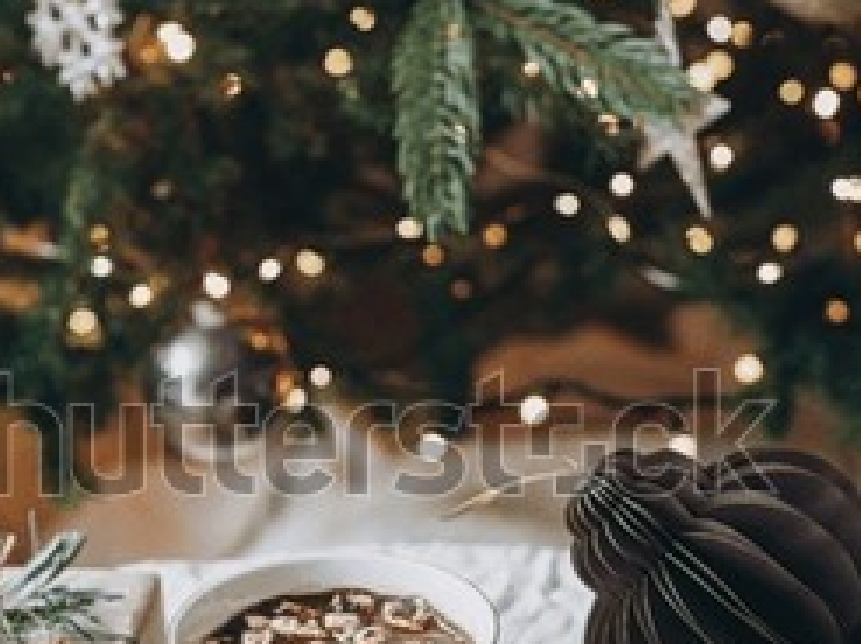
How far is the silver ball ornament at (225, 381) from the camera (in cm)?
169.7
